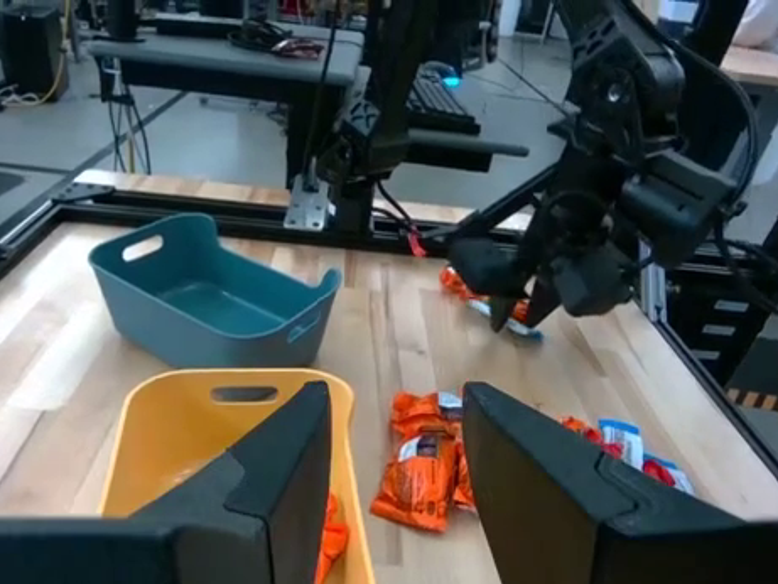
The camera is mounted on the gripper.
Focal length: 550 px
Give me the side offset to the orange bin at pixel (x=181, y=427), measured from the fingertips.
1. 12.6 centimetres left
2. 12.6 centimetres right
1
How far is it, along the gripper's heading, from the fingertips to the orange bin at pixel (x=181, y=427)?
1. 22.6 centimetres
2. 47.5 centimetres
1
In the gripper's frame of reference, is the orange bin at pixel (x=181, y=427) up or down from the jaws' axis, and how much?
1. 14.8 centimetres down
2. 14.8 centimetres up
1
